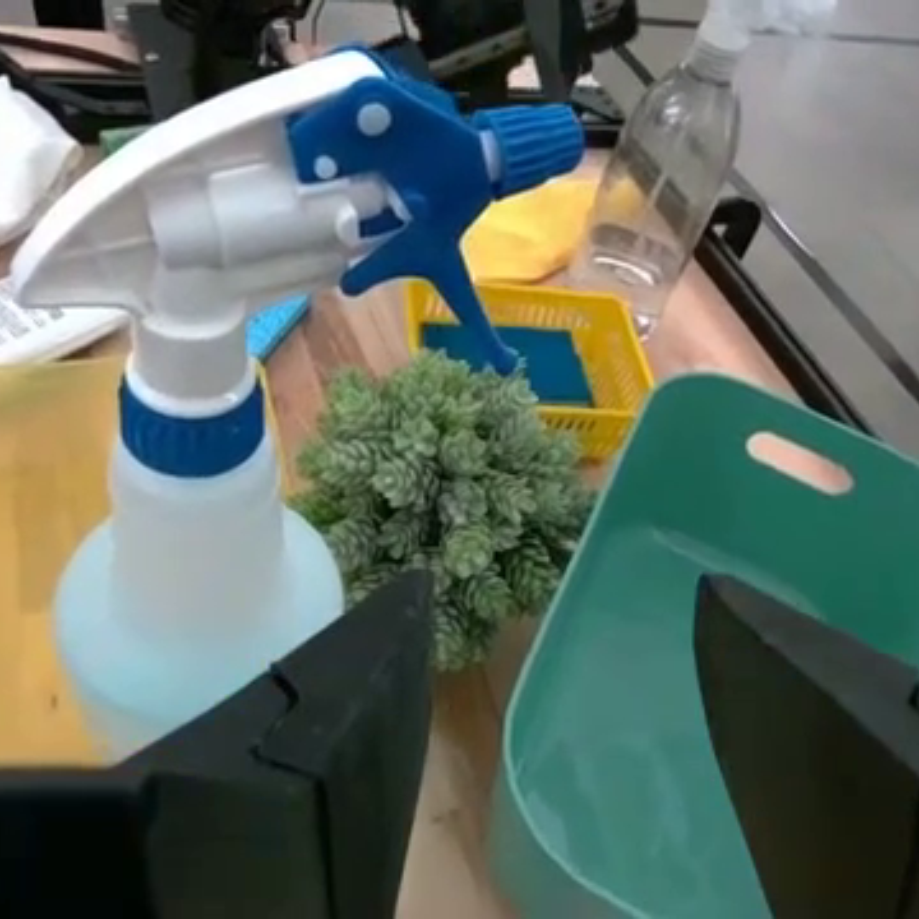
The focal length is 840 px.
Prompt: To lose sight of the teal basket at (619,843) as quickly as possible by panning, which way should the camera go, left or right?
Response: left

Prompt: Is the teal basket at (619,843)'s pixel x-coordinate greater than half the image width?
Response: yes

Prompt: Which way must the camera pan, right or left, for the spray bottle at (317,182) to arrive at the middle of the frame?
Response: left

